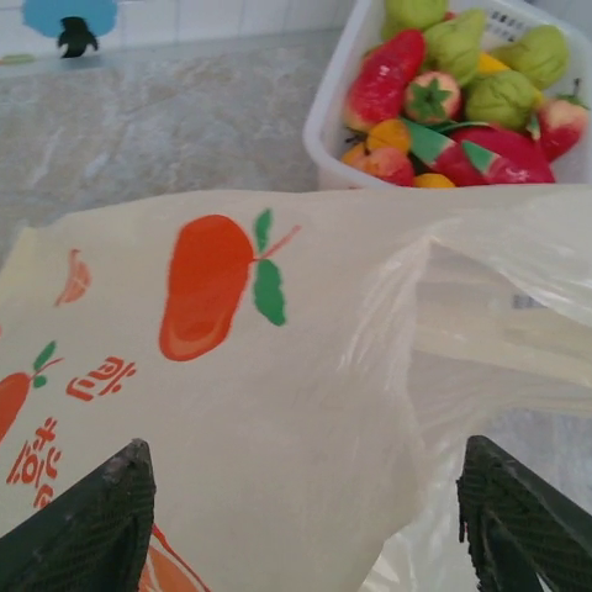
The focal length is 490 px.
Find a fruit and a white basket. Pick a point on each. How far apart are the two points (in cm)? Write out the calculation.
Fruit: at (432, 101), depth ≈ 45.1 cm
White basket: at (342, 73), depth ≈ 42.3 cm
Gap in the image plane ≈ 8.8 cm
Depth gap = 45.1 - 42.3 = 2.8 cm
Total distance = √(gap in the image plane² + depth gap²) = √(8.8² + 2.8²) = 9.2 cm
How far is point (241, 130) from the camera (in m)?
0.501
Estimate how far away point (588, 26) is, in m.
0.668
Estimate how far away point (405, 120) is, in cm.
46.8
